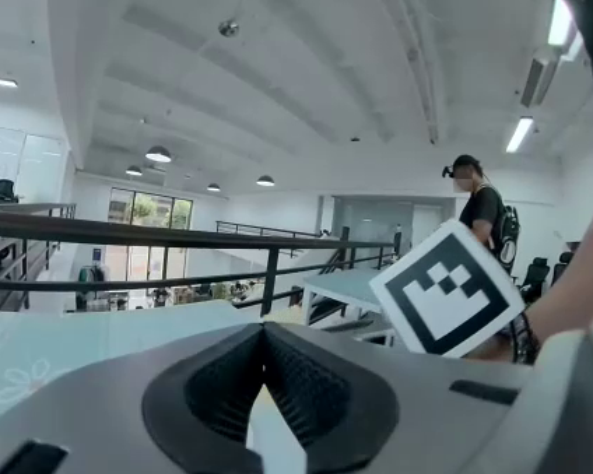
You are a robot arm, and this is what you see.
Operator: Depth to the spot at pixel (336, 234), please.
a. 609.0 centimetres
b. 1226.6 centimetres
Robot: a
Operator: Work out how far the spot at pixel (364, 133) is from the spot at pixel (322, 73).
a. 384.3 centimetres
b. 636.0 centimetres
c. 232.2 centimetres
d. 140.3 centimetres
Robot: c
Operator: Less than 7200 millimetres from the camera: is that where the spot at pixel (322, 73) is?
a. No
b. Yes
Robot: b
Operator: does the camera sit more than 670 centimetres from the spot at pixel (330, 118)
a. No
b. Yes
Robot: a
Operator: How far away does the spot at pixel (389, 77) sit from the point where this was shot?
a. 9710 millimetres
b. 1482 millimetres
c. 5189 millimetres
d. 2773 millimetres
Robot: d
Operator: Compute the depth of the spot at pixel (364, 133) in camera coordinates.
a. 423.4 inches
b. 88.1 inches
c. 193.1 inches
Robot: c
